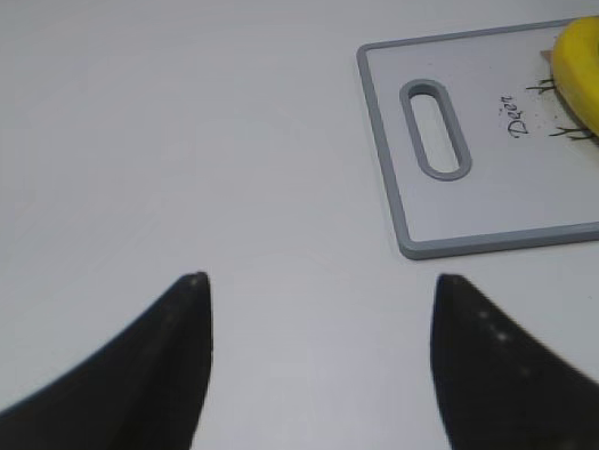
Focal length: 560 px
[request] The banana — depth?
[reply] The banana has a depth from the camera of 42.1 cm.
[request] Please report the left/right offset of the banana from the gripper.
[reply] To line the gripper up with the banana, it needs to move 20.7 cm right.
